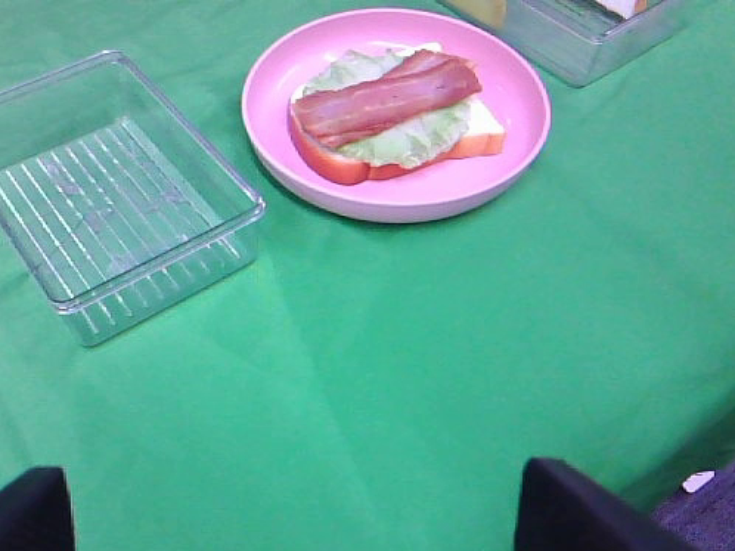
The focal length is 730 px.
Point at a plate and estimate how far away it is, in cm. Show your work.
Position in the image: (447, 188)
Edges: (242, 115), (549, 115)
Size in pixels = 549 - 242 = 307 px
True size ≈ 20.8 cm
Depth = focal length × true size / size in pixels = 730 × 20.8 / 307 = 49.5 cm
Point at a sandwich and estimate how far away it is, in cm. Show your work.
Position in the image: (381, 117)
Edges: (289, 133), (482, 88)
Size in pixels = √((482 - 289)² + (133 - 88)²) = 198 px
True size ≈ 13.5 cm
Depth = focal length × true size / size in pixels = 730 × 13.5 / 198 = 49.8 cm
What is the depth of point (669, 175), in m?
0.500
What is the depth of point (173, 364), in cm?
41.7
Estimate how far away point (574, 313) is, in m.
0.434
